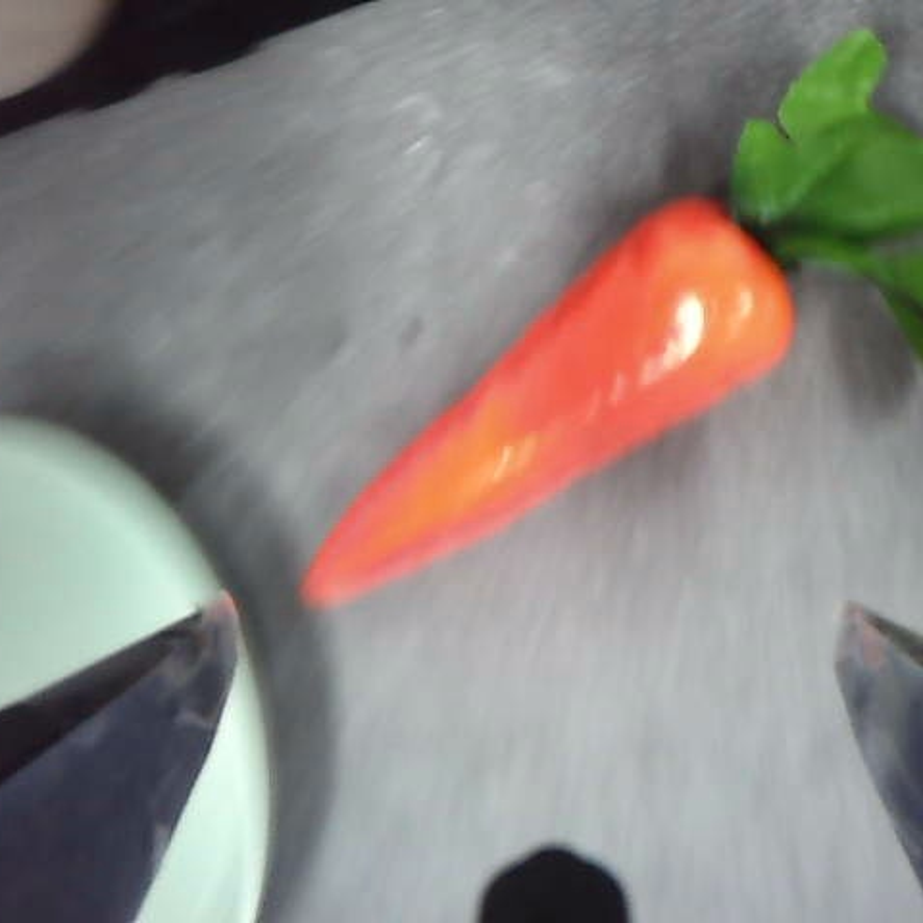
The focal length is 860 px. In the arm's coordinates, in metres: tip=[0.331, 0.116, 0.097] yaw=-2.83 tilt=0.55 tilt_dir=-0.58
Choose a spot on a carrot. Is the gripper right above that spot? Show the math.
Carrot: pixel (554, 414)
Going straight down, the gripper lands at: (662, 580)
Error right in the picture ≈ -0.017 m
Error up in the picture ≈ 0.039 m
Picture right, in the arm's axes = (cos(yaw), sin(yaw)) = (cos(-2.83), sin(-2.83)) = (-0.952, -0.307)
Picture up, in the arm's axes = (-sin(yaw), cos(yaw)) = (0.307, -0.952)
Move = error right × picture right + error up × picture up = -0.017 × (-0.952, -0.307) + 0.039 × (0.307, -0.952) = (0.028, -0.032) m
Target = tip + move = (0.331, 0.116) + (0.028, -0.032) = (0.359, 0.084) m
Distance to move = √(0.028² + (-0.032)²) = 0.043 m
Lined up (within 0.02 m)? 0.043 ≥ 0.02, so no
